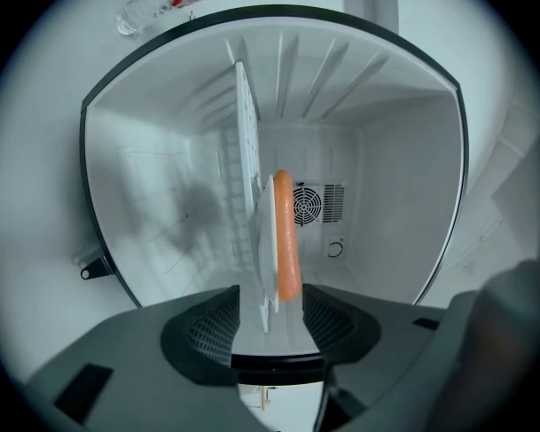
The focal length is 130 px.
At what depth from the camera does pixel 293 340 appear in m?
0.172

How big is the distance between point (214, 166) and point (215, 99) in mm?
149

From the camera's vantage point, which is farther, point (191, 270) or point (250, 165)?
point (191, 270)

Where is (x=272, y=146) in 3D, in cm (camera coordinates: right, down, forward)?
(0.5, -14.1, 25.6)

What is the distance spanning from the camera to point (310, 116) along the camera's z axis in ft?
0.679

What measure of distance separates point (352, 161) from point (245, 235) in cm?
30.1

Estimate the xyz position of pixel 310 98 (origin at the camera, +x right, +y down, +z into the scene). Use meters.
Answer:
(0.056, -0.162, 0.147)

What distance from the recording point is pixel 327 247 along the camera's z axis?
324 mm

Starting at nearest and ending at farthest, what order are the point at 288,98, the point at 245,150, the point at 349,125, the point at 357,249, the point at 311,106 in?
the point at 245,150, the point at 288,98, the point at 311,106, the point at 349,125, the point at 357,249

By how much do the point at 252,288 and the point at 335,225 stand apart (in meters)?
0.250

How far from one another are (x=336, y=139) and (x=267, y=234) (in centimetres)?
27.0

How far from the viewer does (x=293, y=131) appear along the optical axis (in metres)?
0.246

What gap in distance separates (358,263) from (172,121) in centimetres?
46.5

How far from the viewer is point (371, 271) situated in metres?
0.228

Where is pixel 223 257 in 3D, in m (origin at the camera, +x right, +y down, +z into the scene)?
(-0.125, 0.110, 0.335)

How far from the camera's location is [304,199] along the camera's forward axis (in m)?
0.281

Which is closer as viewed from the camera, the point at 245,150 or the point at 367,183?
the point at 245,150

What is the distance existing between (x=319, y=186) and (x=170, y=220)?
0.997 feet

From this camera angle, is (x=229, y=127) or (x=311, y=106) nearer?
(x=311, y=106)

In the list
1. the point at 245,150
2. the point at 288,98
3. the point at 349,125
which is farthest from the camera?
the point at 349,125

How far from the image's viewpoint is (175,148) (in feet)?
0.701

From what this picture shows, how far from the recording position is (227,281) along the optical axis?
1.018 feet

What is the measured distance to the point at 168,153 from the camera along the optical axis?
0.199 metres
